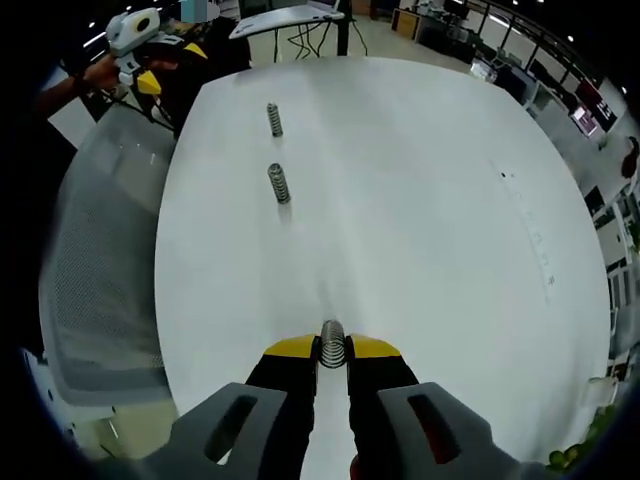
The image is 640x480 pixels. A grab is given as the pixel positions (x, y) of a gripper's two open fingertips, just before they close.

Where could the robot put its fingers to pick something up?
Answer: [[268, 132], [281, 111]]

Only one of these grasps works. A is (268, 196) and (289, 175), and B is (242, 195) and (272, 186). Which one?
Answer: A

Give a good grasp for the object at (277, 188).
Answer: [[264, 191], [295, 181]]

